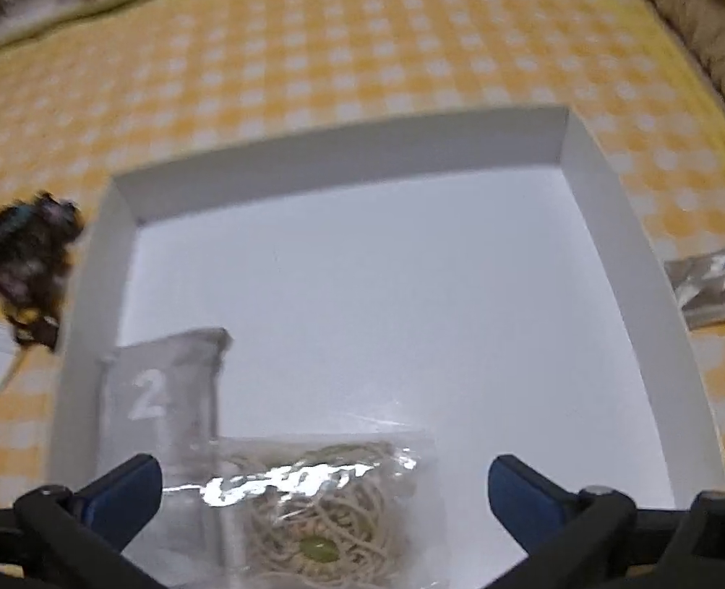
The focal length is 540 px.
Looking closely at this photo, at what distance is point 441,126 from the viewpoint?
0.328 meters

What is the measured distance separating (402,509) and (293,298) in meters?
0.145

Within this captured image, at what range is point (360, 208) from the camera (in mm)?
344

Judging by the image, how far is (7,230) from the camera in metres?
0.313

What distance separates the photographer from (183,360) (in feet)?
0.900

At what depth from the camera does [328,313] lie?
0.995 feet

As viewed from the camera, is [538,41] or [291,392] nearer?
[291,392]

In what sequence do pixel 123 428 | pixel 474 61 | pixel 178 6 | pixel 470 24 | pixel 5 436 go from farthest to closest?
1. pixel 178 6
2. pixel 470 24
3. pixel 474 61
4. pixel 5 436
5. pixel 123 428

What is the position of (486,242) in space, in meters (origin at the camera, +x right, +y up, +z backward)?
(0.075, 0.032, -0.320)

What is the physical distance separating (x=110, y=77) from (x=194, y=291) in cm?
29.8

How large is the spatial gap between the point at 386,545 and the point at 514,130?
261mm

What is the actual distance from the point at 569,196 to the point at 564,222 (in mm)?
23

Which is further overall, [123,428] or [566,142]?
[566,142]

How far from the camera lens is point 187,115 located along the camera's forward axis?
16.48 inches

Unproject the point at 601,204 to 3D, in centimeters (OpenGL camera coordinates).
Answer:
(14.4, 5.5, -29.9)

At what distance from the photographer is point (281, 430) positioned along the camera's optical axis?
26.6 centimetres

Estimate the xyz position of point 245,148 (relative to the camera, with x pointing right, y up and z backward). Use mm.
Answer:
(-73, 93, -328)

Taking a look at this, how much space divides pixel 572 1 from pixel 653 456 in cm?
44.4

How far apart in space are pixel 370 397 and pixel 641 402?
0.479 ft

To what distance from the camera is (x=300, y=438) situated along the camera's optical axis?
0.239 metres

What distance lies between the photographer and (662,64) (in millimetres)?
406

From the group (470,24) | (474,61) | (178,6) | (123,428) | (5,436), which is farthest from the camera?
(178,6)

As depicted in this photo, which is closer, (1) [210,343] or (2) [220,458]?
(2) [220,458]
